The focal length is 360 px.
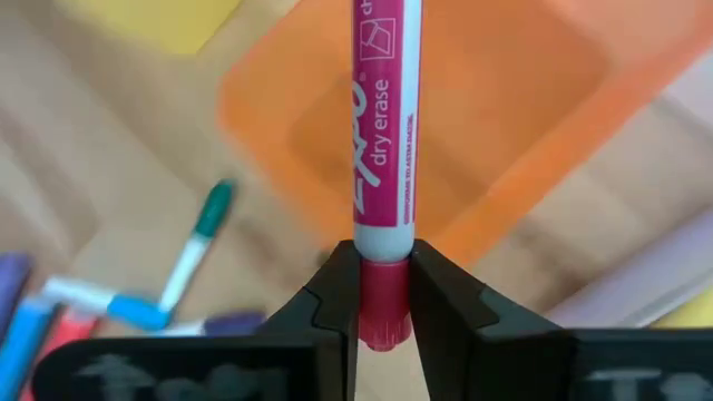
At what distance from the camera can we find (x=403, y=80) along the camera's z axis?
3.31 inches

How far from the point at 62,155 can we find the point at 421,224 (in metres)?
0.241

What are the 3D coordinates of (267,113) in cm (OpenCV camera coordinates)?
(-5.3, -5.3, 22.4)

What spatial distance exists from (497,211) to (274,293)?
0.453ft

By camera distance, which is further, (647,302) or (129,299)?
(129,299)

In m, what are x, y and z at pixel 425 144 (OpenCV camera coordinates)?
(0.041, -0.031, 0.210)

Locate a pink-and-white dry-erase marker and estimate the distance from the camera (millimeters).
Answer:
(384, 124), 86 millimeters

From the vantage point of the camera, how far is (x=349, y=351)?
0.202 ft

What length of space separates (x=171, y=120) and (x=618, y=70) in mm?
267

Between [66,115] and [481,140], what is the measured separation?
10.68 inches

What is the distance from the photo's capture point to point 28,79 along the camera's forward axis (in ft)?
0.815

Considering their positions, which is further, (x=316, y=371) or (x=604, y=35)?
(x=604, y=35)

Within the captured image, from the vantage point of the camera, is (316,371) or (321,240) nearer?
(316,371)

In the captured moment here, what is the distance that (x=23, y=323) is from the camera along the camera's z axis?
22.2cm

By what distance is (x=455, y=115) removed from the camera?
208 mm

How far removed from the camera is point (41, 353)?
231mm

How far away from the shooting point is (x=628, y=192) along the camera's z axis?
7.64 inches

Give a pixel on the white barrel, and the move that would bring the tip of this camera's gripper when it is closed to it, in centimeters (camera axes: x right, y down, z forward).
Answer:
(184, 273), offset (-11.3, 2.7, 10.8)

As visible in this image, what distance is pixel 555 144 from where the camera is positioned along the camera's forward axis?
20.0 cm
